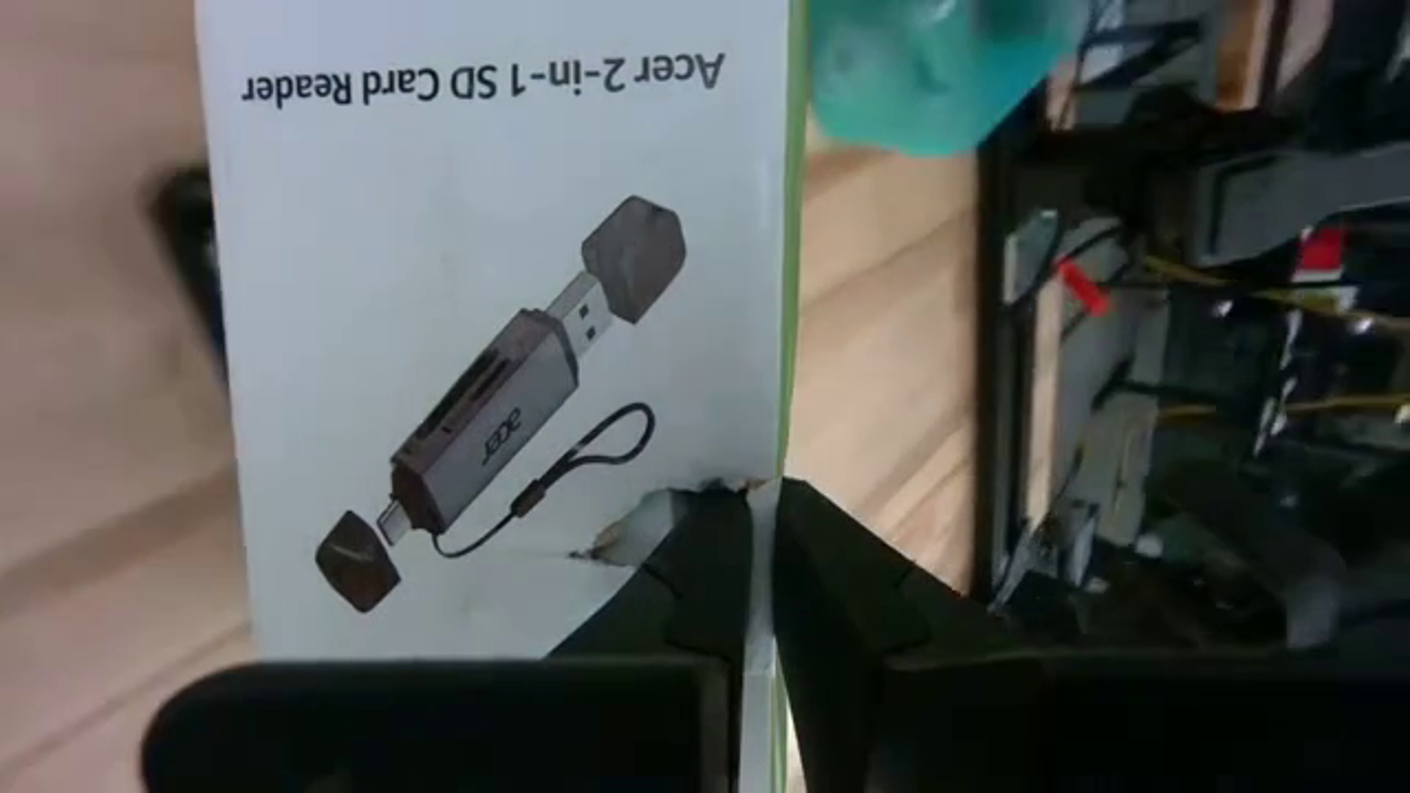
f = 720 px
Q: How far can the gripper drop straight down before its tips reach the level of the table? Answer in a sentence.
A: The drop is 149 mm.
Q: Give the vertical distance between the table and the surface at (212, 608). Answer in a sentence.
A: It's 0 mm up.
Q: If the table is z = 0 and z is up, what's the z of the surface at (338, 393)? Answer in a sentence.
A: It's 100 mm up.
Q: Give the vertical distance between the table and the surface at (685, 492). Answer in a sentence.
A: It's 144 mm up.
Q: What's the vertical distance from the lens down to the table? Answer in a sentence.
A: It's 209 mm up.
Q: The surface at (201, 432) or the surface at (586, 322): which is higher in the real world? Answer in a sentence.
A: It's the surface at (586, 322).
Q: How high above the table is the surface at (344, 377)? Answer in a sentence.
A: Its height is 100 mm.
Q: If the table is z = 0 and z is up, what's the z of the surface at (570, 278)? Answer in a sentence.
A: It's 127 mm up.
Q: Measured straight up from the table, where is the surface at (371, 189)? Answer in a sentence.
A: Its height is 103 mm.
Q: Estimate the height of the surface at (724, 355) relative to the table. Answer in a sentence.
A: Its height is 146 mm.
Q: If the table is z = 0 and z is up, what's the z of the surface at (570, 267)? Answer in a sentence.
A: Its height is 127 mm.
